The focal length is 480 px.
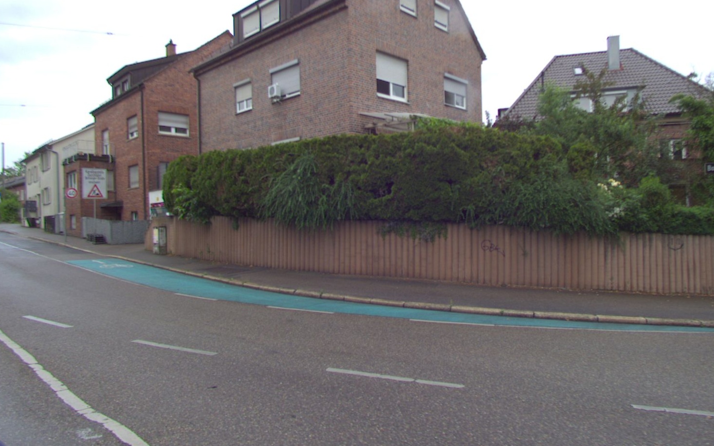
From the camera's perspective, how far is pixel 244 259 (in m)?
16.5

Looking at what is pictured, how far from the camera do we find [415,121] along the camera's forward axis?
1510 cm

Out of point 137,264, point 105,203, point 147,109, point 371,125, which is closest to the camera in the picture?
point 371,125

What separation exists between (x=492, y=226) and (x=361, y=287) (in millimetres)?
3867

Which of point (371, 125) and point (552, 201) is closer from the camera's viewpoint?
point (552, 201)

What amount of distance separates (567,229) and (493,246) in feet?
6.32

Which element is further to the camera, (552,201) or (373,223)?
(373,223)

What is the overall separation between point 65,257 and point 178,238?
552 centimetres

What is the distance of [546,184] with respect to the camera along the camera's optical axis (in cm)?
1205

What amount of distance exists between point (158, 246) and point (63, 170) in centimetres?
2410

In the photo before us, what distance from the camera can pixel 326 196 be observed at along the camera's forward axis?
13.9 metres

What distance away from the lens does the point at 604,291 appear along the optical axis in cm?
1239

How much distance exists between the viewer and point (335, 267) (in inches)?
563

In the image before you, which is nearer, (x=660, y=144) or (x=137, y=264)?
(x=137, y=264)

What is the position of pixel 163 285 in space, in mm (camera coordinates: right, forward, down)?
(-5209, 13390, 1633)

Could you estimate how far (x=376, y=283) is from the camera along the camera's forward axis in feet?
42.7

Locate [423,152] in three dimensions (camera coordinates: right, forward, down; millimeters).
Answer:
(1760, 12709, -1824)

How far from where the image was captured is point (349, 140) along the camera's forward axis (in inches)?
541

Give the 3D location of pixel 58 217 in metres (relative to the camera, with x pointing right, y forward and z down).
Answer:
(-20.74, 34.78, -0.37)

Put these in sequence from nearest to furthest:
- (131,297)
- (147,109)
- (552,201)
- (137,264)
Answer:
(131,297), (552,201), (137,264), (147,109)

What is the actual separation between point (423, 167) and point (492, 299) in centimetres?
396

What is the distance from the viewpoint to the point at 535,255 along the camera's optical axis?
497 inches

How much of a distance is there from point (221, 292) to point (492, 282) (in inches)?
275
